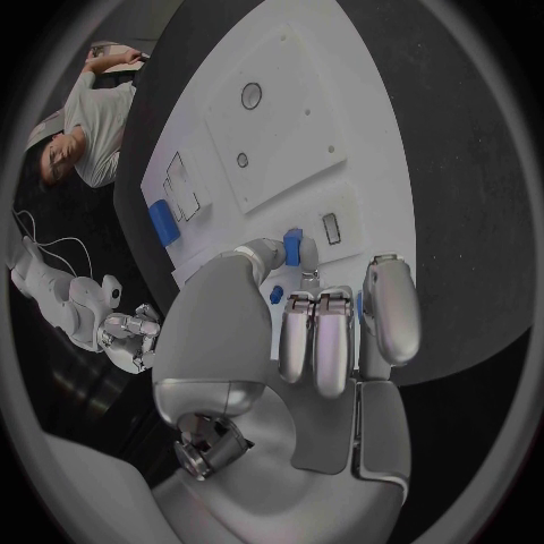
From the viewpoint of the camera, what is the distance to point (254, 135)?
119 millimetres

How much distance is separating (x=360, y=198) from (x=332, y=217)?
0.029m

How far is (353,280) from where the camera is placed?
149 mm

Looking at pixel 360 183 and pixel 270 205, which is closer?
pixel 360 183

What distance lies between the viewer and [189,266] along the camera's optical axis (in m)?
0.237

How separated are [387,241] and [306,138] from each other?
0.103 meters

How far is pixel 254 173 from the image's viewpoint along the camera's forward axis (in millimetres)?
136

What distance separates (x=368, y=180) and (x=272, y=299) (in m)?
0.146

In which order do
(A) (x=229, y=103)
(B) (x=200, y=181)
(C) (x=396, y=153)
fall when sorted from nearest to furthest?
(C) (x=396, y=153) → (A) (x=229, y=103) → (B) (x=200, y=181)

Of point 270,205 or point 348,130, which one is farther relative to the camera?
point 270,205

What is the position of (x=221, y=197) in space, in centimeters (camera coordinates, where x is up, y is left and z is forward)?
(7.2, 6.3, 17.1)

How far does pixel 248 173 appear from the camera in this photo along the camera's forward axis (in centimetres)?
13.8

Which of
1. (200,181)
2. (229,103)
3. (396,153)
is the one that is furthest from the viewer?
(200,181)

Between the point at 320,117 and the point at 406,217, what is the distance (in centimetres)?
10.1

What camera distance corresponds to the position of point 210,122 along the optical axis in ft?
0.420

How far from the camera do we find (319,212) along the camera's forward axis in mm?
129

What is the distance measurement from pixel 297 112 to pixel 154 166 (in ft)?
0.837

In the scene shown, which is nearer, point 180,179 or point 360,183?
point 360,183

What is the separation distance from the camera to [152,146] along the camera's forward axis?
18.6 centimetres

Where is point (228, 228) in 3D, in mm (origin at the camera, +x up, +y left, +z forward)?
(45, 58, 186)

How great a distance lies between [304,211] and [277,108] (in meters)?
0.079

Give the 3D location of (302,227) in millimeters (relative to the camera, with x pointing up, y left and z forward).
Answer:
(34, -26, 141)

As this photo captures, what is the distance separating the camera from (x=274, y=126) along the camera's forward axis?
0.360 feet
